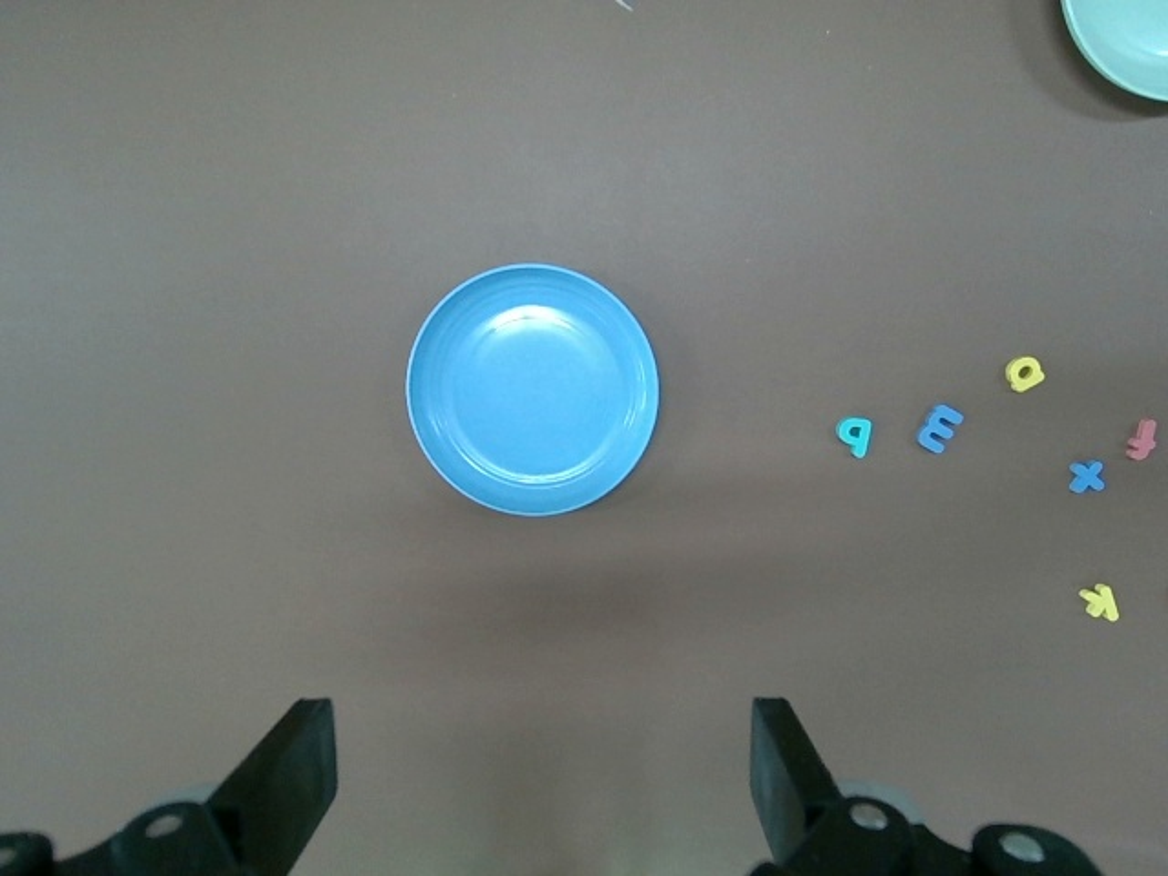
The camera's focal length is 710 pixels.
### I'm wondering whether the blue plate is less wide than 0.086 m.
no

